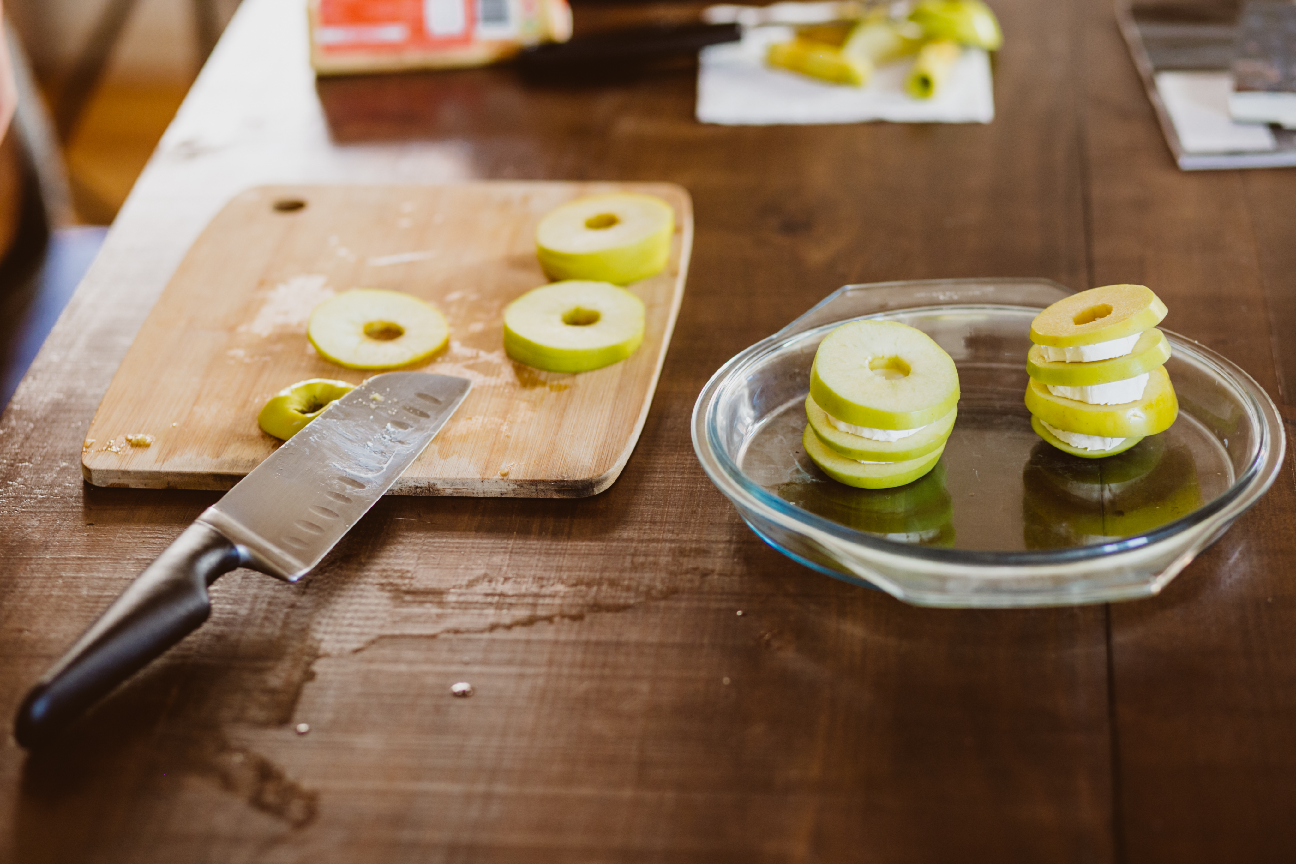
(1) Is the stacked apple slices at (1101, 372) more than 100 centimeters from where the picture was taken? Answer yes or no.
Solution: no
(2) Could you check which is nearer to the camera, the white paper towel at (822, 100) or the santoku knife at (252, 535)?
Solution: the santoku knife
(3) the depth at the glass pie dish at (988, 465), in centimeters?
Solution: 80.1 centimeters
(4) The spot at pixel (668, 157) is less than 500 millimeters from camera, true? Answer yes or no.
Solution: no
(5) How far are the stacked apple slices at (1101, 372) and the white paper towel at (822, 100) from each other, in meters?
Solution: 0.480 meters
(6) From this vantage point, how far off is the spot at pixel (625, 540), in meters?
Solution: 0.785 meters
